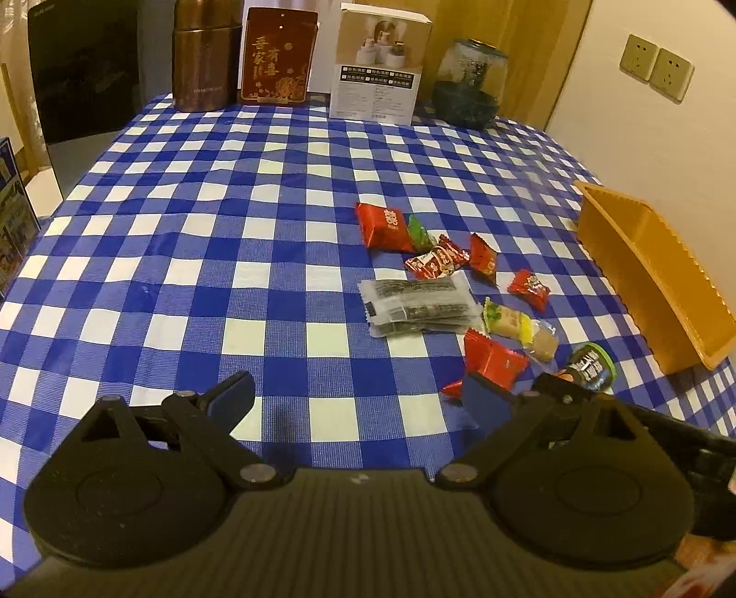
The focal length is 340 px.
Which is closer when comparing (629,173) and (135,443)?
(135,443)

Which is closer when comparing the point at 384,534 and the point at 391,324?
the point at 384,534

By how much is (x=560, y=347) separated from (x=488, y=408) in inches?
7.41

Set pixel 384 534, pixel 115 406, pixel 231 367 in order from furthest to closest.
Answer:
pixel 231 367 → pixel 115 406 → pixel 384 534

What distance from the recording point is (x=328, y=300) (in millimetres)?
250

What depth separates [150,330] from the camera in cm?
20.3

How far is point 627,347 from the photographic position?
0.865ft

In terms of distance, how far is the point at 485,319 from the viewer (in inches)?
9.86

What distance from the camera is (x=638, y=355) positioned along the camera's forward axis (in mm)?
258

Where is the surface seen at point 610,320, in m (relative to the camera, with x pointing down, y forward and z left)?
(0.031, 0.285, -0.262)

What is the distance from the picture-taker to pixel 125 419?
70 mm

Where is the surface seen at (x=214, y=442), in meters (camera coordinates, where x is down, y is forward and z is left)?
(0.035, 0.069, 0.033)

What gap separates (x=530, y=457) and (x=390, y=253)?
248 mm

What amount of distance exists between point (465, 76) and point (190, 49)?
446 mm

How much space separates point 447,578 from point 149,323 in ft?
0.762

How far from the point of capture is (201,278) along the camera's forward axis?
0.241 meters

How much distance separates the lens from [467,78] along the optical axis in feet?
1.588
